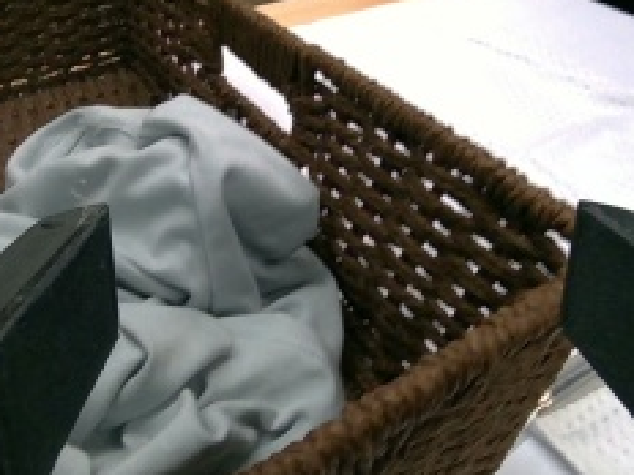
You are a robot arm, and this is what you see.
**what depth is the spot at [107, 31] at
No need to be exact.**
413 millimeters.

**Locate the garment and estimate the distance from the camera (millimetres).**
[178, 244], 209 millimeters

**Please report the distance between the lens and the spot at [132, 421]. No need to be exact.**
173 millimeters.

